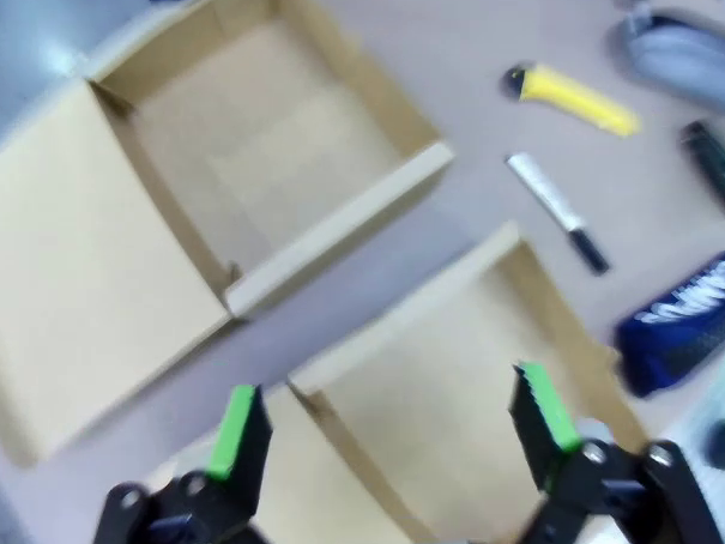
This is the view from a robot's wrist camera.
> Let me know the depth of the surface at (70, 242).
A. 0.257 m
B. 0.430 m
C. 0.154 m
A
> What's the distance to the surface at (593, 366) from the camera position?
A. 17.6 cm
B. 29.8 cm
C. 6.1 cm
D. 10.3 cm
B
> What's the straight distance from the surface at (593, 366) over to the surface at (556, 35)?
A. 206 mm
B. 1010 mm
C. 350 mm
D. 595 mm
C
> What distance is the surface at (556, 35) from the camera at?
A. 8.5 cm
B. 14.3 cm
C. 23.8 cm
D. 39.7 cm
D
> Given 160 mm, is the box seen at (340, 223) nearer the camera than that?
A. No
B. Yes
A
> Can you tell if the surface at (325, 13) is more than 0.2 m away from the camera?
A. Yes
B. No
A
